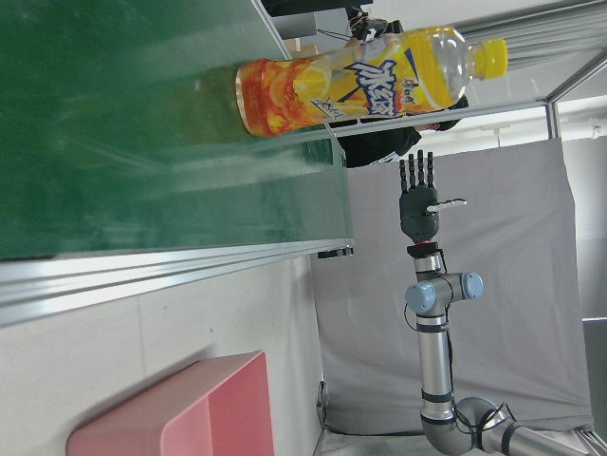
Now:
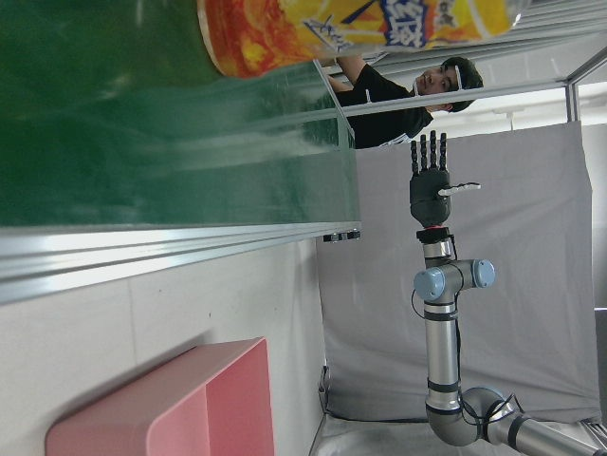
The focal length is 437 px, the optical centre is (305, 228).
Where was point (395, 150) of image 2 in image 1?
[385, 168]
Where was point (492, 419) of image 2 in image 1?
[485, 427]
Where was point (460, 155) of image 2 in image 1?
[447, 172]
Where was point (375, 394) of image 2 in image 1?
[372, 408]
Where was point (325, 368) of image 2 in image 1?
[322, 383]
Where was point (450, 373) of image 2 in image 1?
[443, 384]
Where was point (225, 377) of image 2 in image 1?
[226, 389]
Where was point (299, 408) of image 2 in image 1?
[297, 422]
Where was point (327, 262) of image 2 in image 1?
[322, 278]
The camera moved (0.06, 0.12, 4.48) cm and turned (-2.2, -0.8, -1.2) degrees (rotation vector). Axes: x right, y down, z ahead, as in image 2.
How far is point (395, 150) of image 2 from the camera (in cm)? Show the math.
Same point in image 1: (385, 168)
Lens distortion: small
With the camera's turn undone = (385, 168) rotated by (2.2, 0.8, 1.2) degrees = (393, 152)
Shift in x = 393 - 395 = -2 px, too small to triangulate
Estimated depth ~ 165.8 cm
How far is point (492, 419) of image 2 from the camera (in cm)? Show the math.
Same point in image 1: (485, 427)
Lens distortion: small
With the camera's turn undone = (485, 427) rotated by (2.2, 0.8, 1.2) degrees = (485, 412)
Shift in x = 485 - 492 = -7 px, too small to triangulate
Estimated depth ~ 115.3 cm
